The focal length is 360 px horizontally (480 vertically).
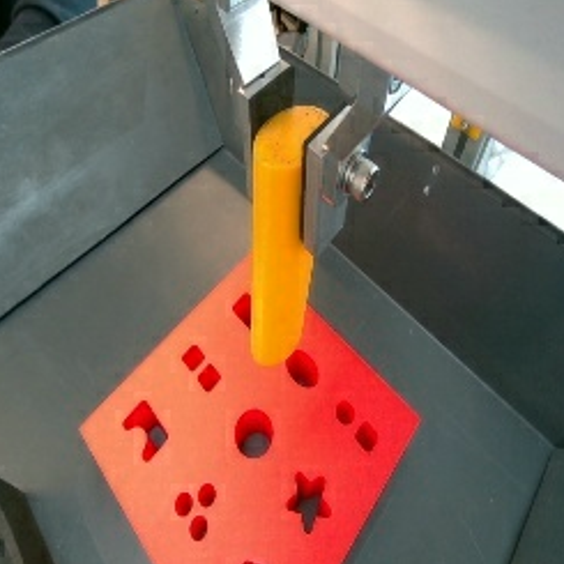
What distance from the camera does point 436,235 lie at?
398 millimetres

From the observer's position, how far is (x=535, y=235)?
0.332 m

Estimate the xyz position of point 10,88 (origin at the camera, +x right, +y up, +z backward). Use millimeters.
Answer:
(-319, 170, -410)

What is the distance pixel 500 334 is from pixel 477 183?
4.91 inches

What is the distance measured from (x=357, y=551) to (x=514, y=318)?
0.763ft

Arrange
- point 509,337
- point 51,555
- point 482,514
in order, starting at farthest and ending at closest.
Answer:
point 509,337 → point 482,514 → point 51,555

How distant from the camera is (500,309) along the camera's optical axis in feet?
1.228

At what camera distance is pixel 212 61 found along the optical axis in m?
0.516

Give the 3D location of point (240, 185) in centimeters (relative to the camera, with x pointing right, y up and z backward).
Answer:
(-6.4, 11.2, -55.2)

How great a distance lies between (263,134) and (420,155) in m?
0.303

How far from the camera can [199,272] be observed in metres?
0.474

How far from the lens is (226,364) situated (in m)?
0.360

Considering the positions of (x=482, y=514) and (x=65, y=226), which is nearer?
(x=482, y=514)

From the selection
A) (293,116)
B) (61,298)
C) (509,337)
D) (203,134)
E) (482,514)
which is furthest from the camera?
(203,134)

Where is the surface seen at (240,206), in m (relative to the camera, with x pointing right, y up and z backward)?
(-0.061, 0.084, -0.531)

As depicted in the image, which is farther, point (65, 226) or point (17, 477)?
point (65, 226)

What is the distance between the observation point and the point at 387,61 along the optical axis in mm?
74

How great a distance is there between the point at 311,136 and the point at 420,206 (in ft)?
1.040

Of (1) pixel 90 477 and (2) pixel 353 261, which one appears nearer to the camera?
(1) pixel 90 477

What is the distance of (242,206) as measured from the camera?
0.531m

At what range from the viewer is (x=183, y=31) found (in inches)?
20.68

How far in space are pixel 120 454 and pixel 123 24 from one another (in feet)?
1.365

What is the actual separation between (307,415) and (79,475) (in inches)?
9.23
